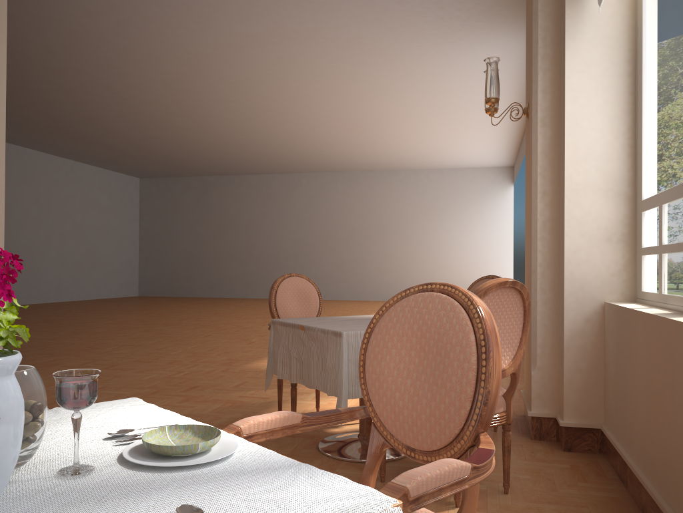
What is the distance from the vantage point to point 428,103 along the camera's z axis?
35.6 feet

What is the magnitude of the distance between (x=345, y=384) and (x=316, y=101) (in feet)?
28.9

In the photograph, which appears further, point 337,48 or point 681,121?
point 337,48

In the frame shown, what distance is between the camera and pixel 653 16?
9.18ft

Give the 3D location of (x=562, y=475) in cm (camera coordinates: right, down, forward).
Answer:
(104, 99, 278)

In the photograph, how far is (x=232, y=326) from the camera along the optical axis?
9842mm

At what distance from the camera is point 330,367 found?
2751mm

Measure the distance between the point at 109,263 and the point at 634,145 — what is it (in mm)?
17787

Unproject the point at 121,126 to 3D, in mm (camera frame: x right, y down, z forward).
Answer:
(-4742, -2954, 12761)

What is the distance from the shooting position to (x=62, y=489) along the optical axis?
0.75 meters

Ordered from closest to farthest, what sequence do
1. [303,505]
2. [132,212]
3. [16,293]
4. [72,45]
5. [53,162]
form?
[303,505] → [72,45] → [16,293] → [53,162] → [132,212]

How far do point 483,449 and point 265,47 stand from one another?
25.7ft

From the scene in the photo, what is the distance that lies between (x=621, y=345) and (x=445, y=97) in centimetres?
843

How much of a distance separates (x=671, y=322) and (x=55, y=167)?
55.6 ft

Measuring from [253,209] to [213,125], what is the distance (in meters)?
6.67

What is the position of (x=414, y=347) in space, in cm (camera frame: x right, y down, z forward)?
(17, 19, 137)

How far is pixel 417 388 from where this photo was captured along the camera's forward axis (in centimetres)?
134

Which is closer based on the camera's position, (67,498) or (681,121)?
(67,498)

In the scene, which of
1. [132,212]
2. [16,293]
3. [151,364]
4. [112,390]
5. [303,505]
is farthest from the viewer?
[132,212]

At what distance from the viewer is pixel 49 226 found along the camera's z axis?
15927mm

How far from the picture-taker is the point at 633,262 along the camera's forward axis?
10.1ft

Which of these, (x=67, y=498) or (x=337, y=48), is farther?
(x=337, y=48)

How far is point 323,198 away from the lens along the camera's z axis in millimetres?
18599
